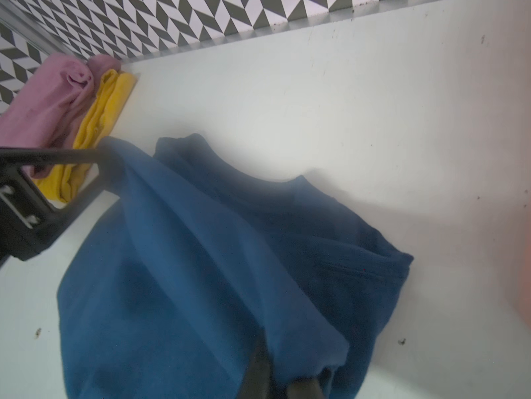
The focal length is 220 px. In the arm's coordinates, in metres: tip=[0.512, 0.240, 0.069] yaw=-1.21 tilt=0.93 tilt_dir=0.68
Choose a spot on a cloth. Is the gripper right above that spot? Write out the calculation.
Cloth: pixel (39, 122)
Where the gripper would land: (297, 325)
Error right in the image ≈ -0.338 m
Error up in the image ≈ 0.227 m
Image right, in the arm's axes = (cos(yaw), sin(yaw)) = (cos(-1.21), sin(-1.21)) = (0.353, -0.936)
Image up, in the arm's axes = (-sin(yaw), cos(yaw)) = (0.936, 0.353)
Move = error right * image right + error up * image up = -0.338 * (0.353, -0.936) + 0.227 * (0.936, 0.353) = (0.093, 0.396) m
Target = tip + move = (0.512, 0.240) + (0.093, 0.396) = (0.605, 0.636) m
Length of the move = sqrt(0.093^2 + 0.396^2) = 0.407 m
Lined up (within 0.02 m)? 0.407 >= 0.02, so no
